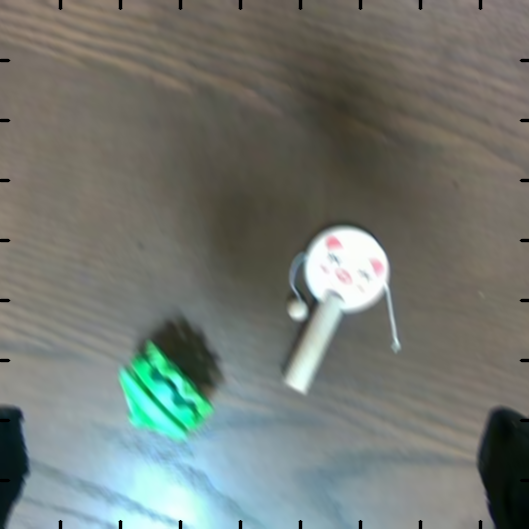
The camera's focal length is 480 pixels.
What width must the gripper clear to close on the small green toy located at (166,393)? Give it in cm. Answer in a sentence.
It measures about 4.7 centimeters.
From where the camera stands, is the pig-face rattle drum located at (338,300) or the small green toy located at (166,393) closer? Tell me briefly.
The small green toy, it seems.
